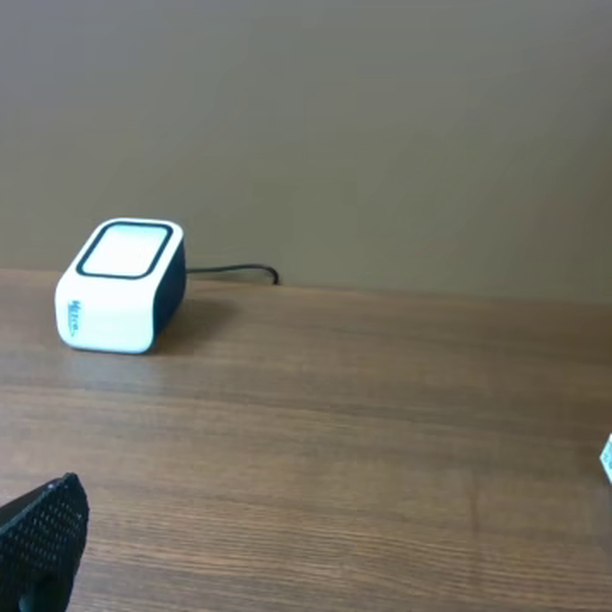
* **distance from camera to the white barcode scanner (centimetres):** 47.7
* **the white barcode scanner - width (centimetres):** 11.1
